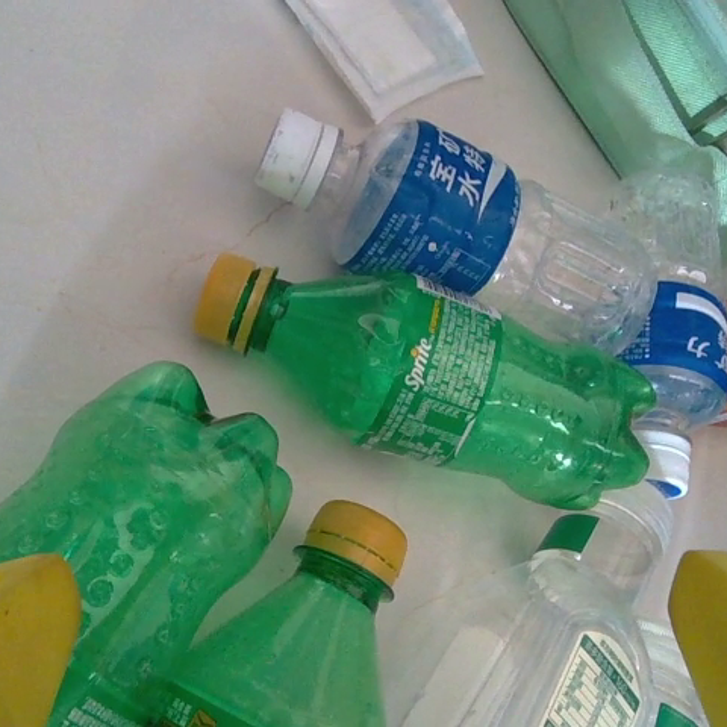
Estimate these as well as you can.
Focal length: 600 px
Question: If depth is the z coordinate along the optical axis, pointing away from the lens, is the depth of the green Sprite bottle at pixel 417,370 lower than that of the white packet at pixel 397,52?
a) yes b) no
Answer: a

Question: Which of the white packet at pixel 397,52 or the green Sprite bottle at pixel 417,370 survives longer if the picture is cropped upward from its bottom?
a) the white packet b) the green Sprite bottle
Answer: a

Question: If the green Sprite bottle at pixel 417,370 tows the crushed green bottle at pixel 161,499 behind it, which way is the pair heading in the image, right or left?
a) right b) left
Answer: a

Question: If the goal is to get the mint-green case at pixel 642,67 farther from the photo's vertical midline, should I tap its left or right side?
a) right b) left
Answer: b

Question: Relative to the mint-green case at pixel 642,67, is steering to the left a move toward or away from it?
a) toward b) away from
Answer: b

